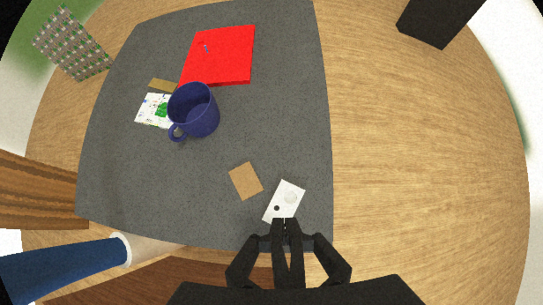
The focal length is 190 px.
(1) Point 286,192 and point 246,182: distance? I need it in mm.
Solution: 77
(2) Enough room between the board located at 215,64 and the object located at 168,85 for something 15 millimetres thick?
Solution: no
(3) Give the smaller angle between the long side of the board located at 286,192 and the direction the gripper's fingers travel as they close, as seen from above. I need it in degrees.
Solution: 63
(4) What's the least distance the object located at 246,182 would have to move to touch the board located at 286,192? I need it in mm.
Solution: 20
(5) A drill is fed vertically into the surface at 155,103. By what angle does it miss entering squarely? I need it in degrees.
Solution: 0
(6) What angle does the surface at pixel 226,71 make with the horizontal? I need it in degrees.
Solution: 0
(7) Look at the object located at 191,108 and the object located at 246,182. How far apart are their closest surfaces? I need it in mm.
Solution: 91
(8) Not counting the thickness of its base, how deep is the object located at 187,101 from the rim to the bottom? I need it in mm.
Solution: 74
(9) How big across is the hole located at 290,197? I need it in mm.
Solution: 24
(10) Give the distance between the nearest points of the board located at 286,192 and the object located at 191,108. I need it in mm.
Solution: 168
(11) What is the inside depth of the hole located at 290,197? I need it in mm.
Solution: 6
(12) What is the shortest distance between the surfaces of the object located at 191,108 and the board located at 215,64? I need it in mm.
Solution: 44
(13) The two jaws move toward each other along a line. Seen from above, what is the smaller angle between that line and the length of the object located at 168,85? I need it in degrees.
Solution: 23
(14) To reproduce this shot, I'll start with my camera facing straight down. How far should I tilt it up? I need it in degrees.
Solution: 16
